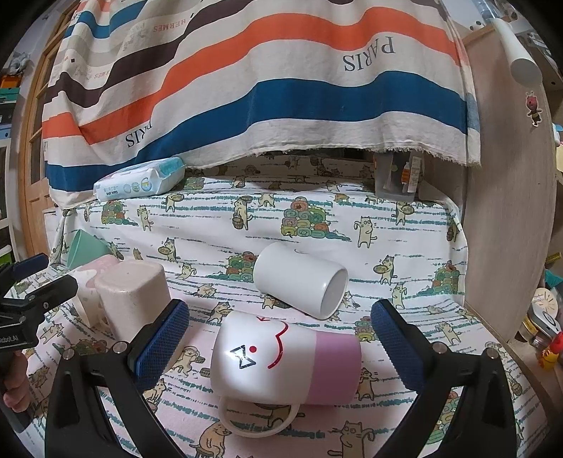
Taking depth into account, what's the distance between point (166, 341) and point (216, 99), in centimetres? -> 39.0 cm
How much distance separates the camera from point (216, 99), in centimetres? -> 33.5 cm
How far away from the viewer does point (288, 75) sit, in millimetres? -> 262 mm
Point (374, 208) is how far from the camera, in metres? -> 0.327 m
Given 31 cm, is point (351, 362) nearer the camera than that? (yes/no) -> Yes
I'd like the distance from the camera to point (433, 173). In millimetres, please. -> 365 mm
